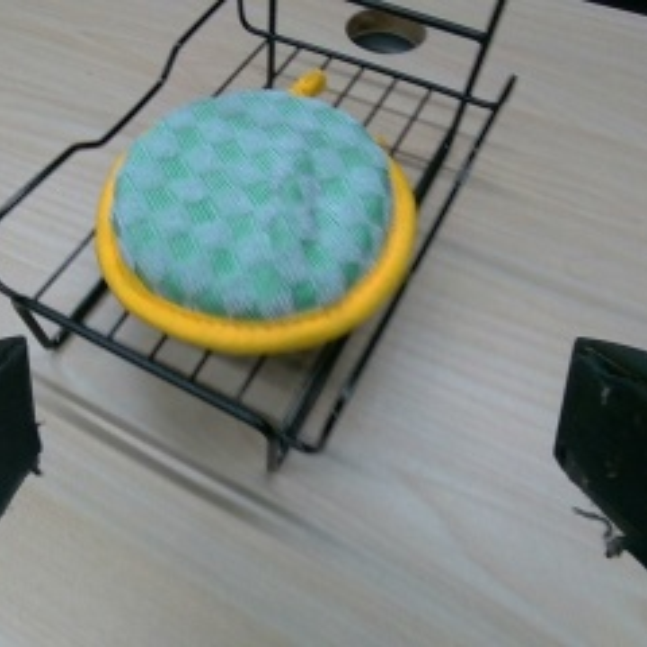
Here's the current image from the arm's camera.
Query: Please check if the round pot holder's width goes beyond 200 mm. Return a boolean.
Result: false
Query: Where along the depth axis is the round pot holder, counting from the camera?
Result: ~196 mm
